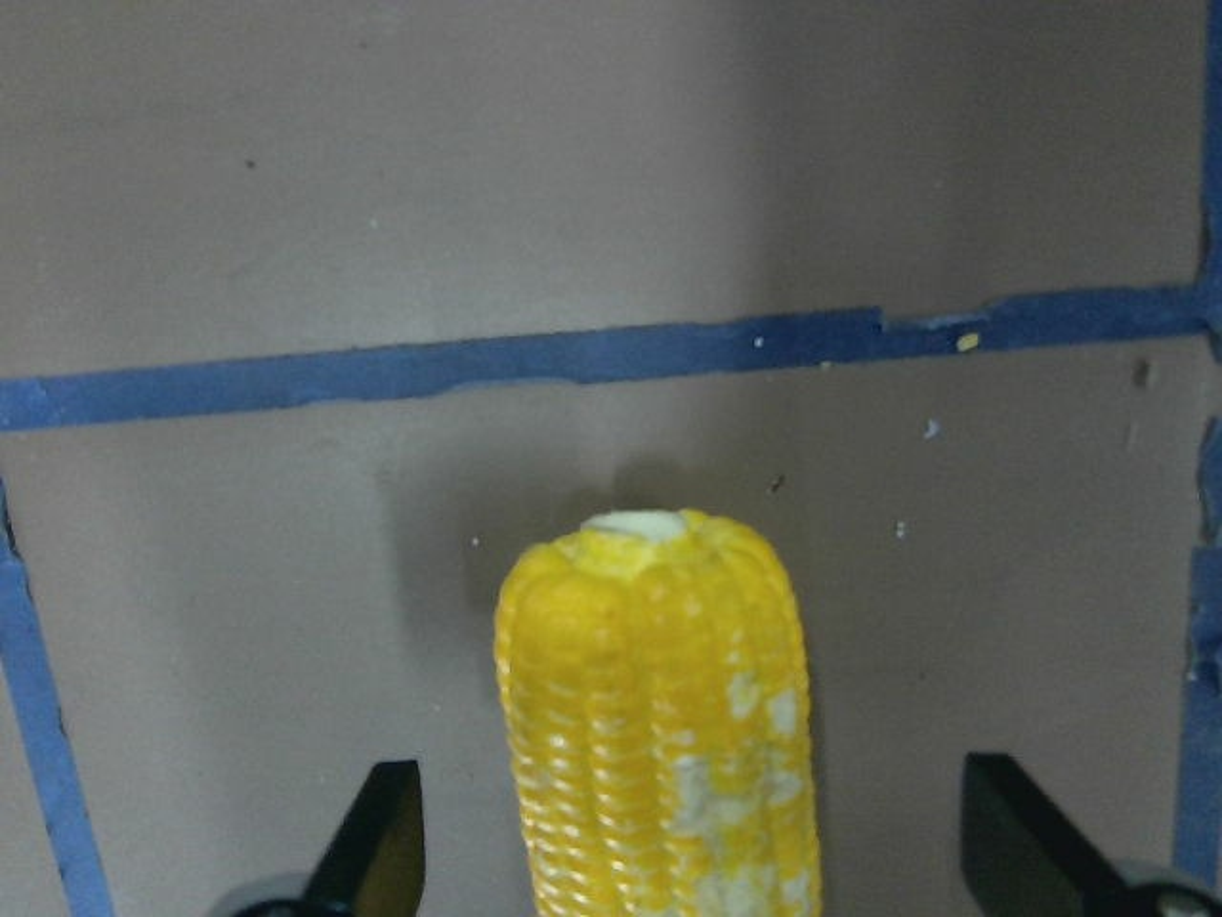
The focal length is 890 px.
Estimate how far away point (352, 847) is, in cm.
11.9
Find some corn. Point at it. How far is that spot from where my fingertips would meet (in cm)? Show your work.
Where the fingertips would meet: at (684, 779), depth ≈ 16.0 cm
Corn: at (652, 658), depth ≈ 13.4 cm
Ahead = object depth - fingertip depth = 13.4 - 16.0 = -2.6 cm
Right of the fingertips ≈ -0.7 cm
Down from the fingertips ≈ -2.8 cm
Straight-line distance = √(ahead² + right² + down²) = √((-2.6)² + (-0.7)² + (-2.8)²) = 3.9 cm
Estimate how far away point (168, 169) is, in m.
0.161
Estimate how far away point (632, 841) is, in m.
0.138
